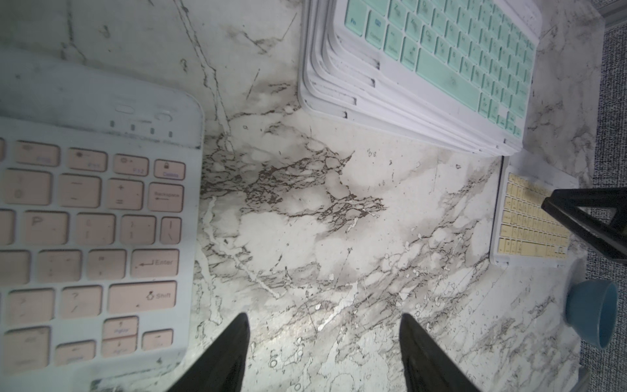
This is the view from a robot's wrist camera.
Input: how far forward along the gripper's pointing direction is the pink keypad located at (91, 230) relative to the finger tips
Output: About 2.6 centimetres.
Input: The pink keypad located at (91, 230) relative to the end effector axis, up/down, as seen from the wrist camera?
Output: 2.7 centimetres up.
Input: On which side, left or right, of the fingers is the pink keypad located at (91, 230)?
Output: Left.
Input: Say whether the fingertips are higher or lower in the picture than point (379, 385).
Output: Higher.
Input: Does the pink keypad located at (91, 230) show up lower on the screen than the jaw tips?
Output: No.
